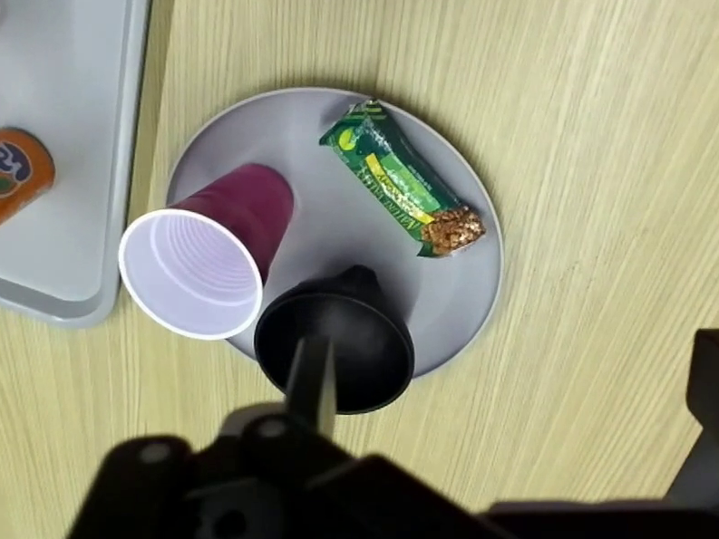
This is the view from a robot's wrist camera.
<question>Quick one: depth of the point at (16,473), in centimetres? Round it.</question>
<answer>77</answer>
<question>How much distance separates the camera from the grey plate @ (460,327), in centimetres? Round it.</question>
<answer>53</answer>
<question>In this image, is the black bowl @ (373,350) over 23 cm away from the camera?</question>
<answer>yes</answer>
<question>Distance from camera: which is greater, the point at (544,294) or the point at (323,467)?</question>
<answer>point at (544,294)</answer>
<question>So how far away from us is the point at (155,163) in this picture, in centimetres? Round it.</question>
<answer>52</answer>
<question>Compute the depth of the point at (286,153) in camera coordinates. In centimetres, please. Round it.</question>
<answer>49</answer>
<question>What distance separates the grey plate @ (460,327) from the point at (155,163), in centimetres? Round it.</question>
<answer>27</answer>
